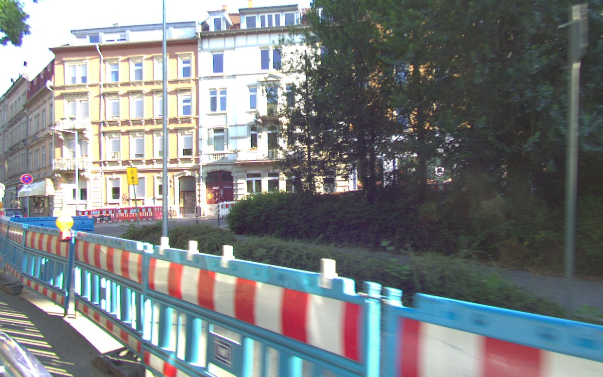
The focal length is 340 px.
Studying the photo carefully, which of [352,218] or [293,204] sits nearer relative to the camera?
[352,218]

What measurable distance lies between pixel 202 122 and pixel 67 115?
41.4 ft

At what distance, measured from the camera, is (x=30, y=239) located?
5.26 meters

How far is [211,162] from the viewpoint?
2890 cm

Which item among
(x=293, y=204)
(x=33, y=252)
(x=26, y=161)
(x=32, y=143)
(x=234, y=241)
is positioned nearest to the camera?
(x=33, y=252)

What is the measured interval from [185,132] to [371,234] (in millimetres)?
23872

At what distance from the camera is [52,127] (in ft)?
100

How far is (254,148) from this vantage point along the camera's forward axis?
2859 cm

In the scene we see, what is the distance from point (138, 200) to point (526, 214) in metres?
29.3

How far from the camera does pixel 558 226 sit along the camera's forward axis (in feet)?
22.0

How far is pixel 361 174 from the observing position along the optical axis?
11.0 metres

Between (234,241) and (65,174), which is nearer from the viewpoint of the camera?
(234,241)

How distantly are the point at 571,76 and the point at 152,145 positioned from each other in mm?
30798

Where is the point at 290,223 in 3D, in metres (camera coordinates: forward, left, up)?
(11.17, 0.36, -1.13)

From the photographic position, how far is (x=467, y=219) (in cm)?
807

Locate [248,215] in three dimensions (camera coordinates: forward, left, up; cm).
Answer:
(1225, 191, -94)

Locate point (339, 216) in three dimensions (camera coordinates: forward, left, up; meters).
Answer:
(9.94, -1.12, -0.79)

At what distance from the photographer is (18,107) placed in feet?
132

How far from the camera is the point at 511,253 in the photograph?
7.16 metres

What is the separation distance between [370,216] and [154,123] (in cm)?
2567

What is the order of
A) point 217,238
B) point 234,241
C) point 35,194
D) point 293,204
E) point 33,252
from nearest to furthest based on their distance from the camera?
point 33,252 → point 217,238 → point 234,241 → point 293,204 → point 35,194

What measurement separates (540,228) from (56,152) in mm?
35511

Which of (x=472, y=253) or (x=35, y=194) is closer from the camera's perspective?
(x=472, y=253)
